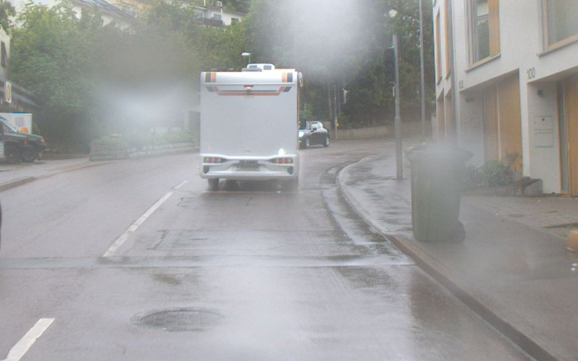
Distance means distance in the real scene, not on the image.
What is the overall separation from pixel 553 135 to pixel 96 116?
43630mm

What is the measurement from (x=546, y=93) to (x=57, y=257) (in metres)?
11.9

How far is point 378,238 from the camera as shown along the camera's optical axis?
1159cm

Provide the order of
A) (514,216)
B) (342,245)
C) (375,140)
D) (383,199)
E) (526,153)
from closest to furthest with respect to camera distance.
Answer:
(342,245), (514,216), (383,199), (526,153), (375,140)

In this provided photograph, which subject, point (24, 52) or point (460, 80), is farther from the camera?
point (24, 52)

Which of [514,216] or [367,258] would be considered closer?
[367,258]

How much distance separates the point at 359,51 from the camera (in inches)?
2378

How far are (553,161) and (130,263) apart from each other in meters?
11.4

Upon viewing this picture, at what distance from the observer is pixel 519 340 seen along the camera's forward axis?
6509mm

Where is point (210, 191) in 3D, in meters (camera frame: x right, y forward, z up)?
(-1.74, 19.91, -0.23)

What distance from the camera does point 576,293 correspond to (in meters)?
7.57

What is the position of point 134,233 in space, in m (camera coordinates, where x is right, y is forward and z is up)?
(-2.11, 12.28, -0.69)

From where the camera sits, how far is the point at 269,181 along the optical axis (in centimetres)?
1995

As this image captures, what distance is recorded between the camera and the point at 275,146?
19871 millimetres

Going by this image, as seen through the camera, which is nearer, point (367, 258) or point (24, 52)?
point (367, 258)

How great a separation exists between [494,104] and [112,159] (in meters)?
16.5

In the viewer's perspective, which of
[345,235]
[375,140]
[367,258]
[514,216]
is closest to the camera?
[367,258]

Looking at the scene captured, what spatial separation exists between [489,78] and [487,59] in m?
0.49

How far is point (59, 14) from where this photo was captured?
66.7 m

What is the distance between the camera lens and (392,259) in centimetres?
1010

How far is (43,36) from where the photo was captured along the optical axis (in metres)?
56.2

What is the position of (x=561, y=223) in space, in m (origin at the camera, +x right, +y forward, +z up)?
(3.66, 12.32, -0.54)

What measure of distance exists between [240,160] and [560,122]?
22.3ft
